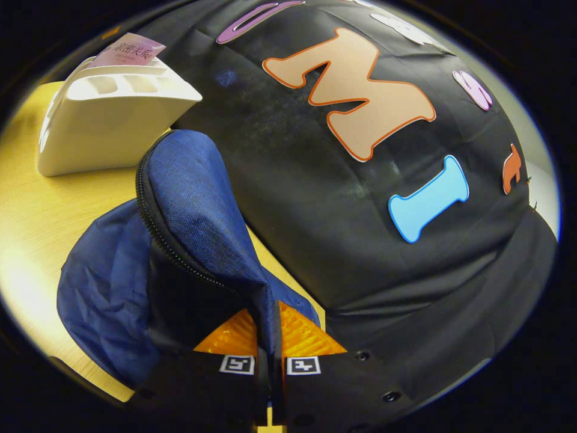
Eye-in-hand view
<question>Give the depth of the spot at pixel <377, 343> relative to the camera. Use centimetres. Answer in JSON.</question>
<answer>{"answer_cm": 58.3}</answer>
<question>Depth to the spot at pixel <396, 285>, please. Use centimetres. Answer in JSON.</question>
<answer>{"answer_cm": 51.5}</answer>
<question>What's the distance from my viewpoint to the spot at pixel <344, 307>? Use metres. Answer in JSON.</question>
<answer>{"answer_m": 0.572}</answer>
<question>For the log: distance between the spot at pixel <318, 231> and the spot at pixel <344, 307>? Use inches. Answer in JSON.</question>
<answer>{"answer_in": 13.1}</answer>
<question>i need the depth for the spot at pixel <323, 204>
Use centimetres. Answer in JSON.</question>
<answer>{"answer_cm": 47.1}</answer>
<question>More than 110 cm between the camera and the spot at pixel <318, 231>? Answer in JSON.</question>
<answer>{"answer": false}</answer>
